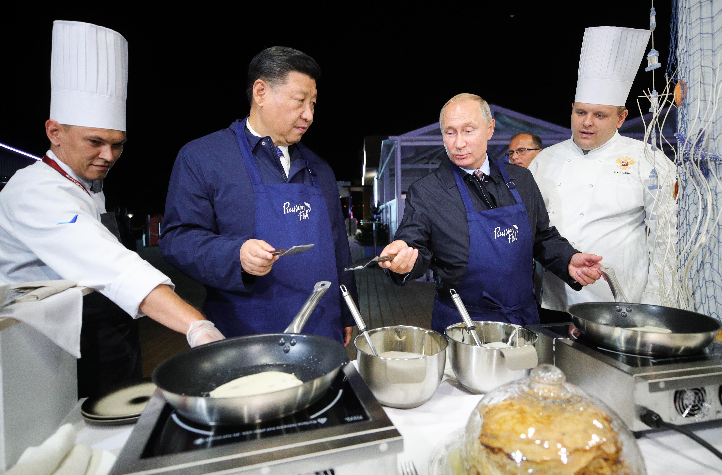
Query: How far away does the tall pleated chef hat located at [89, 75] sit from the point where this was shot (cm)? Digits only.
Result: 130.2
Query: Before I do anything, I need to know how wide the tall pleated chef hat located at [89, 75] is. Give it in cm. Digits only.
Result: 20.8
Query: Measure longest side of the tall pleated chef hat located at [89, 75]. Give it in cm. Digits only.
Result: 29.1
